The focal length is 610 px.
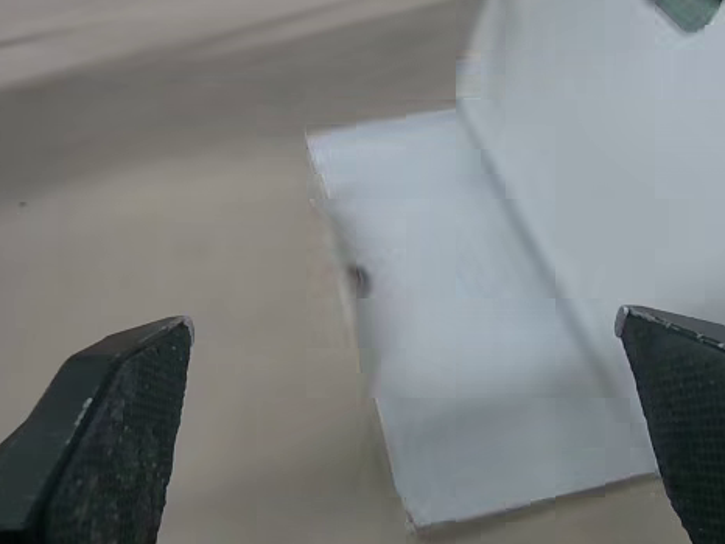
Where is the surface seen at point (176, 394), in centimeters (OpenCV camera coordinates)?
(-2.9, 1.9, 9.3)

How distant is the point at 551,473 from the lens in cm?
14.1

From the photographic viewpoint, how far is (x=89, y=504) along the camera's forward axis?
6.3 cm

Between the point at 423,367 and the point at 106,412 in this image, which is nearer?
the point at 106,412

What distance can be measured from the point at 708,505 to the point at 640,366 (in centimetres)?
2.5

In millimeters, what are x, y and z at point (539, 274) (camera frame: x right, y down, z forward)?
(52, 1, 181)

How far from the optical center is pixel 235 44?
0.285 meters

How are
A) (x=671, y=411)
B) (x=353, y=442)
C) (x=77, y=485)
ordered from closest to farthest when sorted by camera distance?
(x=77, y=485) → (x=671, y=411) → (x=353, y=442)

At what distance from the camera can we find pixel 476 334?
0.555 ft

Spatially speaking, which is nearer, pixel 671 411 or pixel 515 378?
pixel 671 411

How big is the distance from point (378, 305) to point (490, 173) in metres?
0.068

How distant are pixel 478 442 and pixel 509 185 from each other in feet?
0.306

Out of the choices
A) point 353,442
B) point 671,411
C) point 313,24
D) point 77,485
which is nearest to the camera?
point 77,485

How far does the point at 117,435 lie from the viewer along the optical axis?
0.071 m

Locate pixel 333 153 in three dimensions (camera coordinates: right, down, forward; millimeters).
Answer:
(-11, -44, 226)

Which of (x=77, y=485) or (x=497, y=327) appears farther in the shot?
(x=497, y=327)

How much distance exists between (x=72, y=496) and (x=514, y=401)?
116 mm

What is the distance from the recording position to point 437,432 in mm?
152

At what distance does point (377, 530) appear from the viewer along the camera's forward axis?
0.135m

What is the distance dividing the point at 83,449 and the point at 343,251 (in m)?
0.136

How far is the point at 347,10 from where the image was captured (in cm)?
29.6

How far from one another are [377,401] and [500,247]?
0.064 metres

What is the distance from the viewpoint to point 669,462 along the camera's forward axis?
3.38 inches
